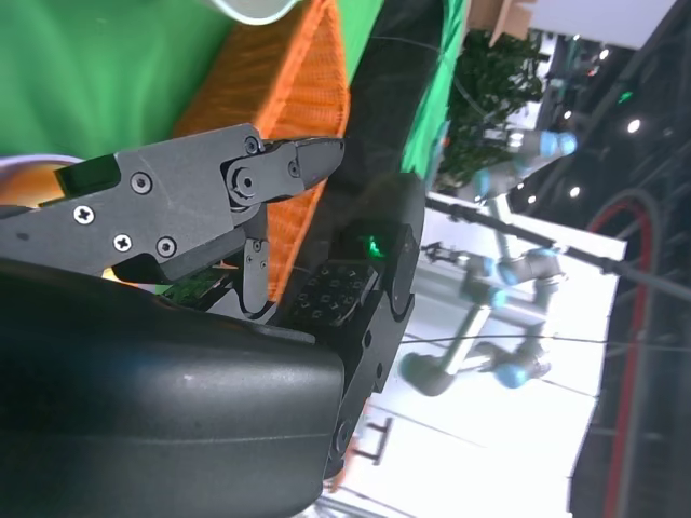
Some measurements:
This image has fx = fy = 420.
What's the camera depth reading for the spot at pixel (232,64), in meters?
0.36 m
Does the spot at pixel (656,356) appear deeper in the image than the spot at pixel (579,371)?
yes
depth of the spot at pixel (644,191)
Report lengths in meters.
4.49 m
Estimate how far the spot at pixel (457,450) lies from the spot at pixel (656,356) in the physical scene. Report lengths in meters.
2.57 m
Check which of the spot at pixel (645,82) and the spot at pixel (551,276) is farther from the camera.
the spot at pixel (645,82)
